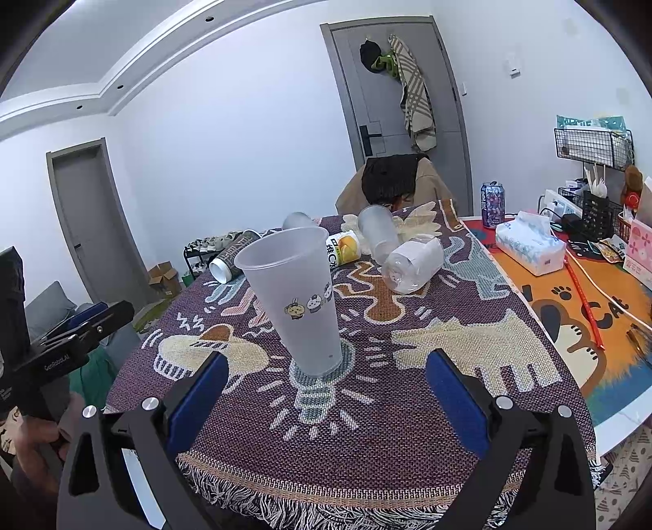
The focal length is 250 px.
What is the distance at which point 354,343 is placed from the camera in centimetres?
30.8

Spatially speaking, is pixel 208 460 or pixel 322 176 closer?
pixel 208 460

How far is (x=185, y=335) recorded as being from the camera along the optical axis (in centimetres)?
39.4

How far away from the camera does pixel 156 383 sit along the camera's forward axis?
29.5 centimetres

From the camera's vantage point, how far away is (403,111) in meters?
1.46

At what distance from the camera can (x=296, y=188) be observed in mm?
1881

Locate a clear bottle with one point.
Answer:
(414, 263)

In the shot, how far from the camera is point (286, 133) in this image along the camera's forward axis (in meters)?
1.67

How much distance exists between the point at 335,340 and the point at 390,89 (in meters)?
1.89

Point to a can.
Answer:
(492, 204)

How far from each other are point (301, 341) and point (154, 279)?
9.474 ft

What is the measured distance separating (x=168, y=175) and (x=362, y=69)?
6.392 ft

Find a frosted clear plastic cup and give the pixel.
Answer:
(300, 306)

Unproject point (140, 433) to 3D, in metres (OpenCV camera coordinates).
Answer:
(-0.054, 0.045, 0.048)

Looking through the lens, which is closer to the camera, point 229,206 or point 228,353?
point 228,353

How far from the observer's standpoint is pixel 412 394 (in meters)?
0.22

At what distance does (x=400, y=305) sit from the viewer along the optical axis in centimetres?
35.2

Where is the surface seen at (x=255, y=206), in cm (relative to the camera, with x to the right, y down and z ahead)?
(-59.3, -61.4, 199.5)

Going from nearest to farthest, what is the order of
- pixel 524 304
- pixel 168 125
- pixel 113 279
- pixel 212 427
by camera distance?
1. pixel 212 427
2. pixel 524 304
3. pixel 168 125
4. pixel 113 279

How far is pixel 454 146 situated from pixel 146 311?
3.43m

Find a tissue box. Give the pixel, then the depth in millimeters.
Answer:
(530, 245), 324 millimeters

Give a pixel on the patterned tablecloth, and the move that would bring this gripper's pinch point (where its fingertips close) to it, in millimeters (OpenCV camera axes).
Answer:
(408,428), offset (74, 98, 60)
